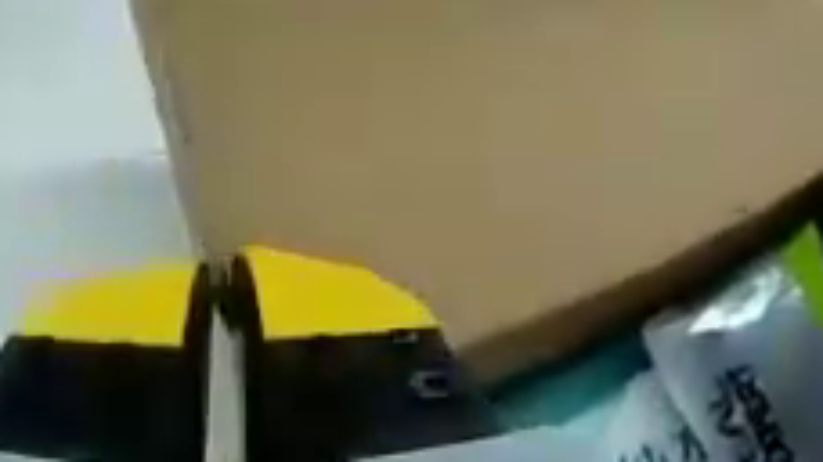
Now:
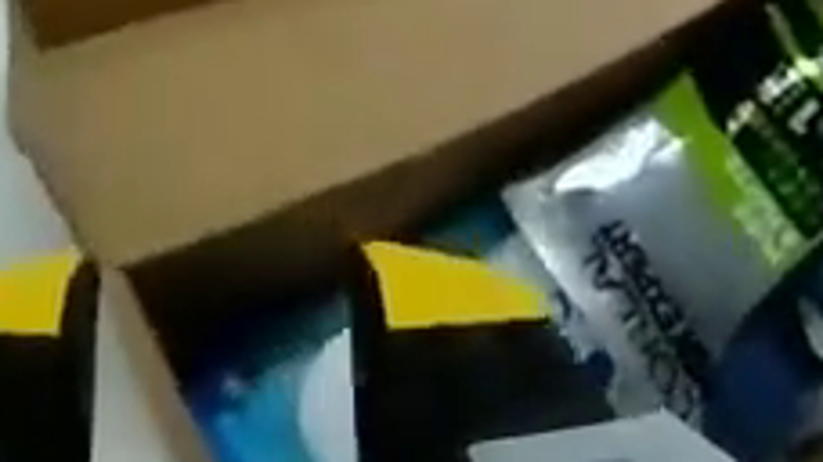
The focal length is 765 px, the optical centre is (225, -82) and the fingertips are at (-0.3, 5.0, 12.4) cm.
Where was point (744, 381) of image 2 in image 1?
out of view
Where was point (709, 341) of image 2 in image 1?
out of view
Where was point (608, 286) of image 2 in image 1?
[731, 432]
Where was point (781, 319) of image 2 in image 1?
out of view
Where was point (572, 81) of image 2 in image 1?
[709, 219]
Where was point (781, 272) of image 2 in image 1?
out of view
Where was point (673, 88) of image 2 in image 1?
[797, 238]
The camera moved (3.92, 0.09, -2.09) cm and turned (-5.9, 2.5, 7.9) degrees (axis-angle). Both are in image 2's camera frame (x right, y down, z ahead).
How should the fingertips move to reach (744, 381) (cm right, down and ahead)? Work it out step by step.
Match in image 1: out of view, so can't triangulate
Depth ≈ 14.6 cm
Right of the camera ≈ 14.4 cm
Down from the camera ≈ 12.9 cm
From the fingertips = (right, down, depth) − fingertips = (14.4, 12.9, 14.6) − (-0.3, 5.0, 12.4) = (14.7, 7.9, 2.2) cm
Between the fingers? no
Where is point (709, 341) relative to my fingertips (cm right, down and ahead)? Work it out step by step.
Match in image 1: out of view, so can't triangulate
Depth ≈ 15.6 cm
Right of the camera ≈ 13.4 cm
Down from the camera ≈ 11.7 cm
From the fingertips = (right, down, depth) − fingertips = (13.4, 11.7, 15.6) − (-0.3, 5.0, 12.4) = (13.7, 6.7, 3.2) cm
Between the fingers? no
